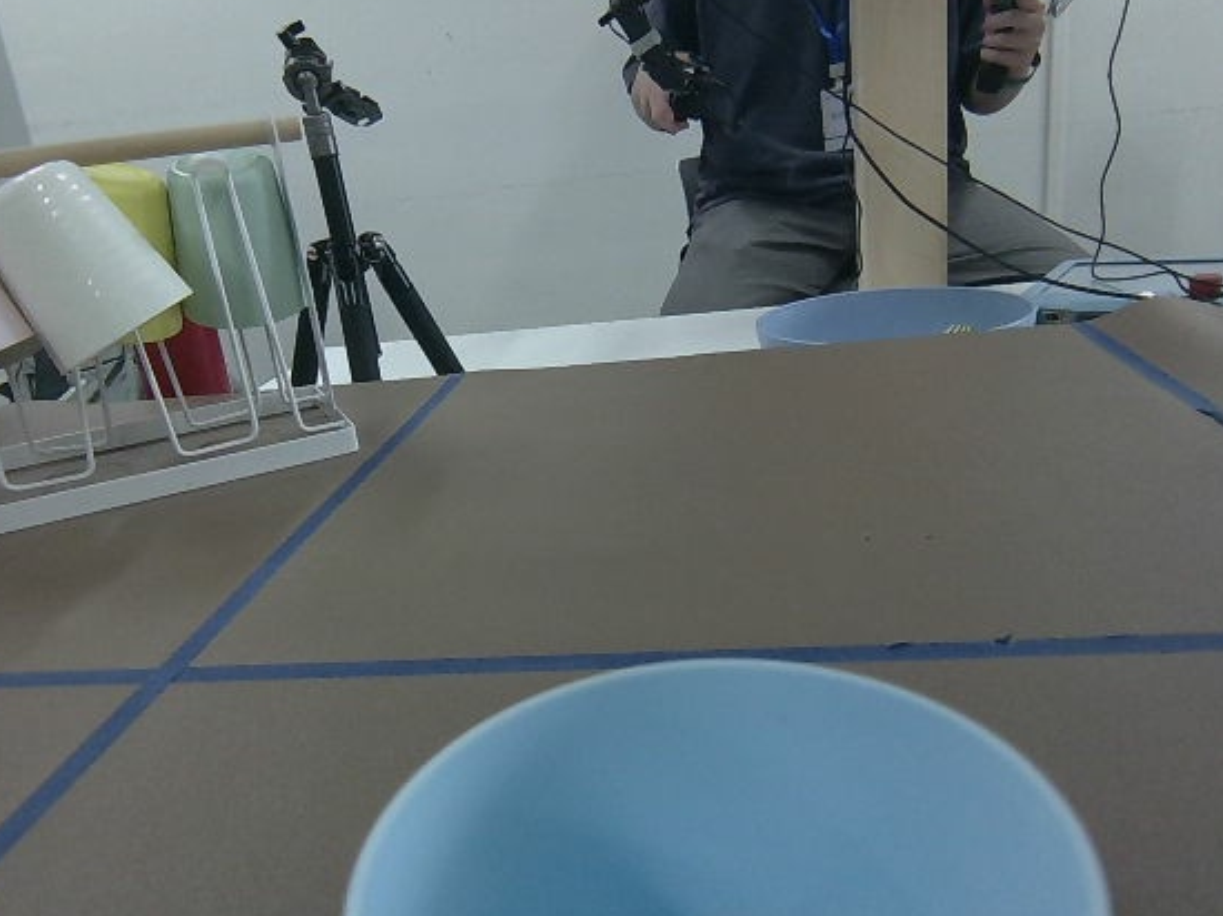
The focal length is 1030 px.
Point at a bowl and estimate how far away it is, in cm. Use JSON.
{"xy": [710, 843], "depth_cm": 17.9}
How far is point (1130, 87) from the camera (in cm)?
230.6
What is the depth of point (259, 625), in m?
0.38
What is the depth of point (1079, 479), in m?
0.41
